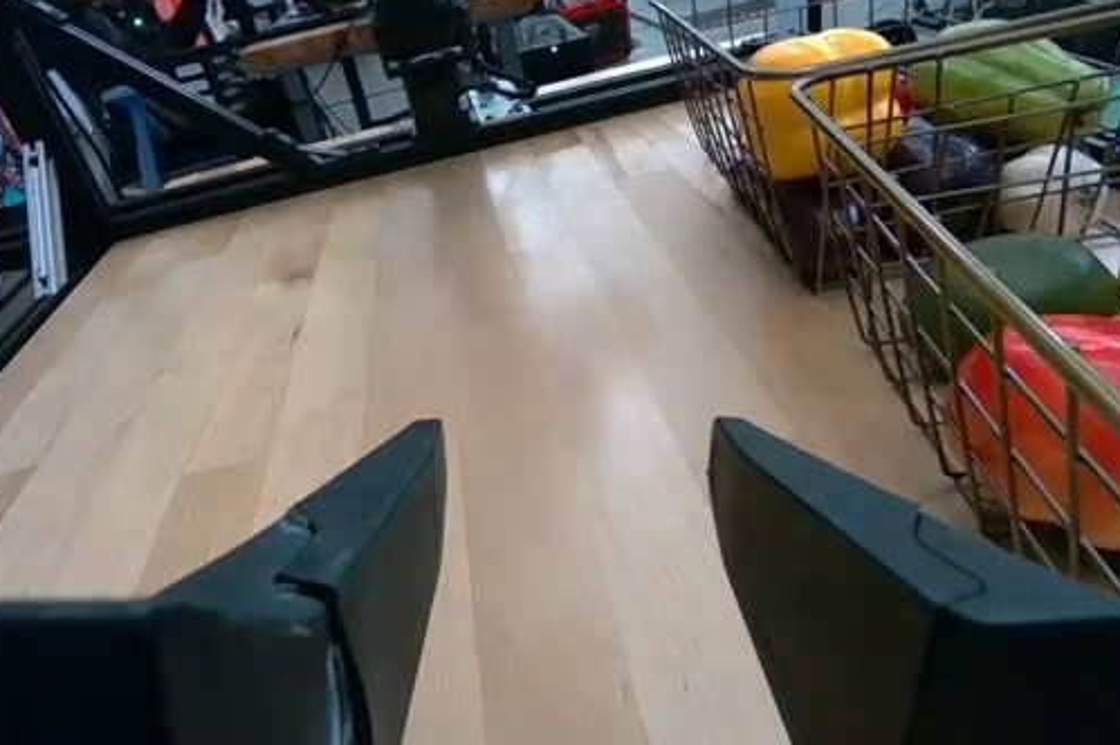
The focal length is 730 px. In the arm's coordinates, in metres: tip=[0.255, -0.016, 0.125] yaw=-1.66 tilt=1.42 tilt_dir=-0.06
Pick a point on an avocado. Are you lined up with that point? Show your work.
Avocado: pixel (1051, 272)
Where the gripper would land if it went straight down: below the picture
Gap right in the picture ≈ 0.187 m
Gap up in the picture ≈ 0.170 m
Picture right, in the arm's axes = (cos(yaw), sin(yaw)) = (cos(-1.66), sin(-1.66)) = (-0.089, -0.996)
Picture up, in the arm's axes = (-sin(yaw), cos(yaw)) = (0.996, -0.089)
Move = gap right * picture right + gap up * picture up = 0.187 * (-0.089, -0.996) + 0.170 * (0.996, -0.089) = (0.153, -0.201) m
Goal = tip + move = (0.255, -0.016) + (0.153, -0.201) = (0.408, -0.217) m
Distance to move = sqrt(0.153^2 + (-0.201)^2) = 0.253 m
Lined up (within 0.02 m)? 0.253 >= 0.02, so no
